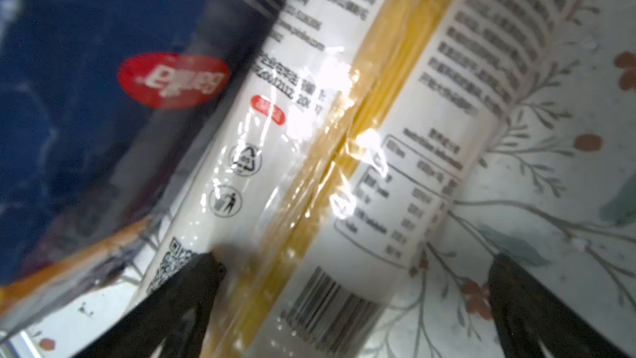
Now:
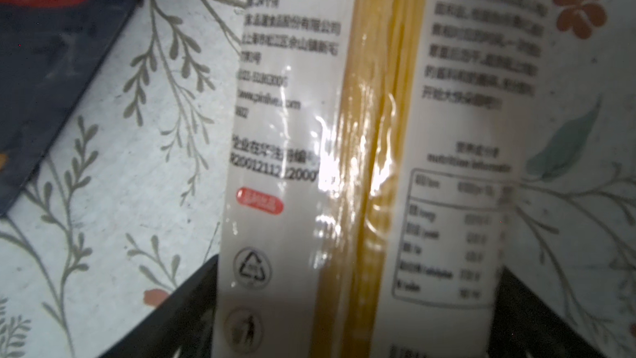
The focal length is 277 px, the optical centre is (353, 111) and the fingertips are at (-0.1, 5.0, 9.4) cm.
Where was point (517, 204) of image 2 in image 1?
[593, 249]
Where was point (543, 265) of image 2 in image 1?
[622, 308]
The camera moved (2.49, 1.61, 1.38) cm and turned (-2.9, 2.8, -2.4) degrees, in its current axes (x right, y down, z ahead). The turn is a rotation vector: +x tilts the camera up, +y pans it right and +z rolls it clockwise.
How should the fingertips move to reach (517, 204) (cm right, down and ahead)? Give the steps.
Match in image 1: (593, 249)
Lens distortion: small
Corrected for the turn = (593, 249) rotated by (2.9, -2.8, 2.4) degrees = (560, 236)
Disparity in x = 560 − 517 = 43 px
Pixels from centre = 560 − 353 = 207 px
Depth = (focal length × move right − pixels from centre × move ahead) ÷ disparity = (277 × 2.49 − 207 × 1.38) ÷ 43 = (689.73 − 285.66) ÷ 43 = 404.07 ÷ 43 = 9.4 cm
Right of the camera ≈ 5.6 cm
Down from the camera ≈ 3.0 cm
Offset = (right, down, depth) − fingertips = (5.6, 3.0, 9.4) − (-0.1, 5.0, 9.4) = (5.7, -2.0, 0.0) cm
Between the fingers? no
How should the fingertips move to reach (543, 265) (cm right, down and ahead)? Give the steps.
Match in image 1: (622, 308)
Lens distortion: small
Corrected for the turn = (622, 308) rotated by (2.9, -2.8, 2.4) degrees = (581, 290)
Disparity in x = 581 − 543 = 38 px
Pixels from centre = 581 − 353 = 228 px
Depth = (focal length × move right − pixels from centre × move ahead) ÷ disparity = (277 × 2.49 − 228 × 1.38) ÷ 38 = (689.73 − 314.64) ÷ 38 = 375.09 ÷ 38 = 9.9 cm
Right of the camera ≈ 6.8 cm
Down from the camera ≈ 5.2 cm
Offset = (right, down, depth) − fingertips = (6.8, 5.2, 9.9) − (-0.1, 5.0, 9.4) = (6.9, 0.2, 0.5) cm
Between the fingers? no
